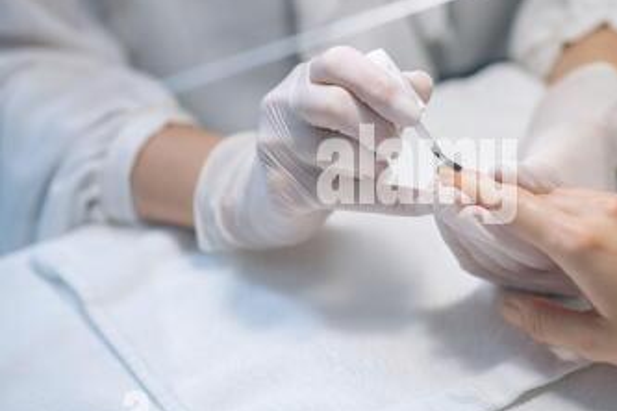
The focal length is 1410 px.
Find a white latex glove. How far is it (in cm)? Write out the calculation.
Position in the image: (289, 149)
Endpoints: (199, 243), (423, 73)
Apparent span = sqrt((423 - 199)^2 + (243 - 73)^2) = 281 px
Physical span ≈ 17.0 cm
Distance from the camera = focal length * physical span / apparent span = 1410 * 17.0 / 281 = 85.3 cm
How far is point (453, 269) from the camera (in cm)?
90.2
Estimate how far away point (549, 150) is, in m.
0.895
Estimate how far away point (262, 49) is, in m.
1.063
